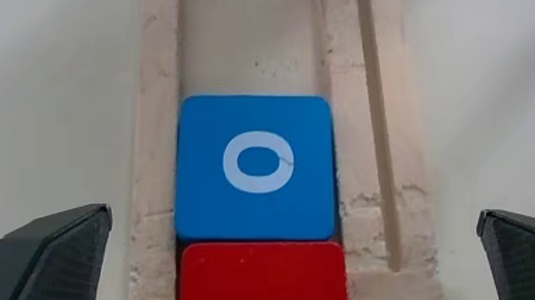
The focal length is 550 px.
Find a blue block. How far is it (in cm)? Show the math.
Location: (243, 190)
Endpoints: (178, 168), (333, 168)
Span in the image = 333 - 178 = 155 px
Physical span ≈ 3.1 cm
Depth = focal length * physical span / span in the image = 550 * 3.1 / 155 = 11.0 cm
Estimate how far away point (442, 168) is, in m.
0.125
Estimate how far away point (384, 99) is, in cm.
12.2
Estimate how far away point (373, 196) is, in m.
0.114
